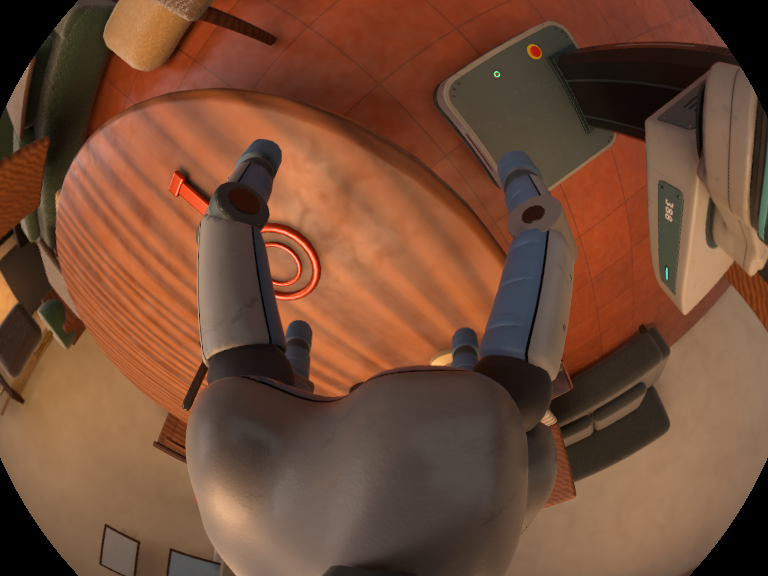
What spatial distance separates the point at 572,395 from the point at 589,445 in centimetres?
85.2

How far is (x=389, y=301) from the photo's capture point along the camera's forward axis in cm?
29.1

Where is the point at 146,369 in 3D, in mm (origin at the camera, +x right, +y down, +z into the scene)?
(-729, 250, 504)

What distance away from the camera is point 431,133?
778 mm

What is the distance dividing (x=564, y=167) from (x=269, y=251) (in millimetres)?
834

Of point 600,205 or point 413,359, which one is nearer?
point 413,359

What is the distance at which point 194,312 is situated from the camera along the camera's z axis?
319mm

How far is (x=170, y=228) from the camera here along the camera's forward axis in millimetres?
228

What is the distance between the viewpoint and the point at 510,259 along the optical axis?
0.067 metres

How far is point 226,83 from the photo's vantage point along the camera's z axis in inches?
24.15

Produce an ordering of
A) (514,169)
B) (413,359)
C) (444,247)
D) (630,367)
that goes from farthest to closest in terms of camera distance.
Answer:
1. (630,367)
2. (413,359)
3. (444,247)
4. (514,169)

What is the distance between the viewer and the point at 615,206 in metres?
0.856

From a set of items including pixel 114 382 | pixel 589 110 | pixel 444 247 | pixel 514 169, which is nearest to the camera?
pixel 514 169

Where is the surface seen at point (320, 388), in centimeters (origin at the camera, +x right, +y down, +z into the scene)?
(-11.7, 18.5, 43.1)

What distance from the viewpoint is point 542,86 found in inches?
17.45

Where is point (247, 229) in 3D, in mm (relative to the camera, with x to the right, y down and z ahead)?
(-40, -17, 65)

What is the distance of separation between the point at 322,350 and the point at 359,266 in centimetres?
16.0

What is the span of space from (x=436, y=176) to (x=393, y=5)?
88.4cm

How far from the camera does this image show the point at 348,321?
31.4 centimetres

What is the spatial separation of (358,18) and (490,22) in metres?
0.459

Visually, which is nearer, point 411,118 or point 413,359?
point 413,359

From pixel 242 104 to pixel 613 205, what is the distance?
1.482 meters

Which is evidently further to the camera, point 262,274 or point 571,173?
point 571,173
